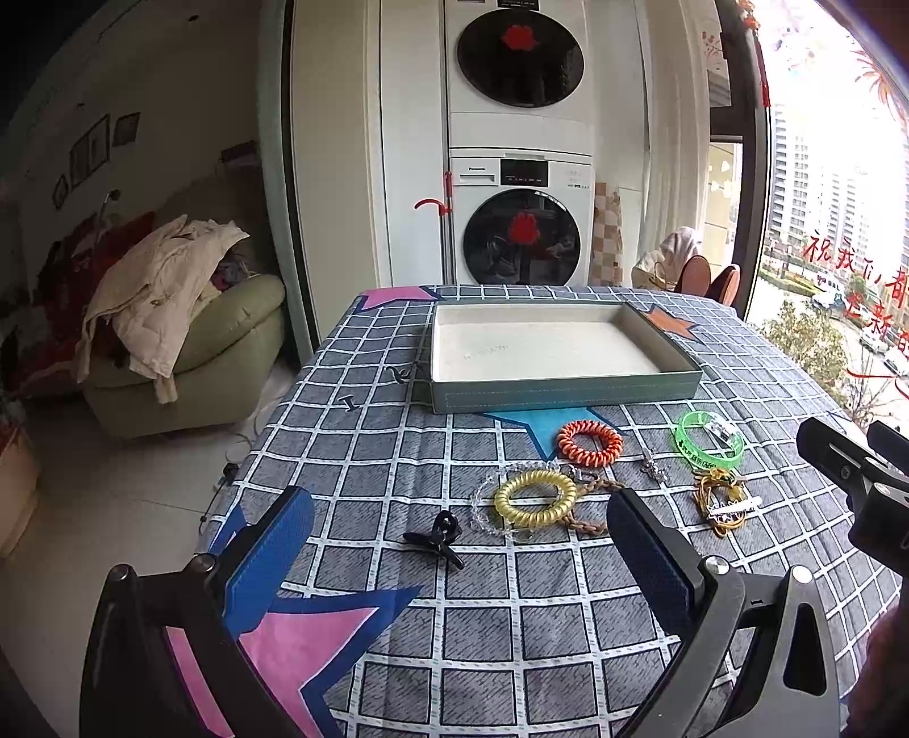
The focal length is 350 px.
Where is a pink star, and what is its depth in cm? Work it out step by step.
Position in the image: (374, 298)
Opposite edges: (360, 301), (431, 291)
Span in pixels = √((431 - 360)² + (301 - 291)²) = 72 px
True span ≈ 13.0 cm
Depth = focal length · true span / span in pixels = 350 · 13.0 / 72 = 63.2 cm
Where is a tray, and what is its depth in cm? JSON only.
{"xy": [509, 355], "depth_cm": 40.8}
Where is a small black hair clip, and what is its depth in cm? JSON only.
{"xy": [446, 529], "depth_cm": 20.3}
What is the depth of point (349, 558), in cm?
20.2
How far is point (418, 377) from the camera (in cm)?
37.7
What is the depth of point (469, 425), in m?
0.311
